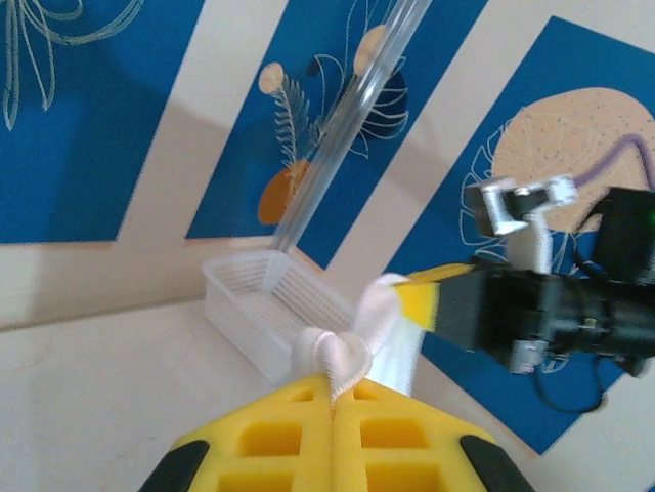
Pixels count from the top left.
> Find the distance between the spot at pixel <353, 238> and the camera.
85.9cm or so.
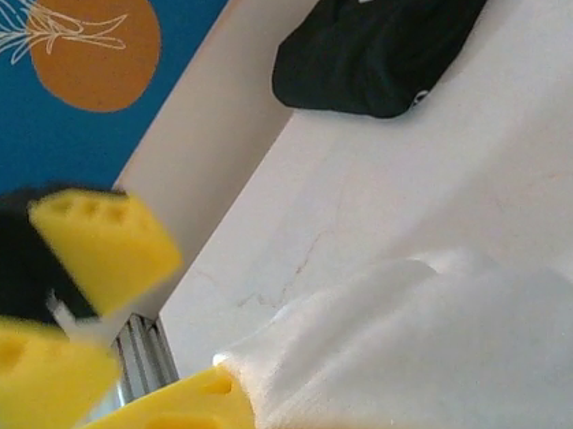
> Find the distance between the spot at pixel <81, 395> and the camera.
15.0cm or so.
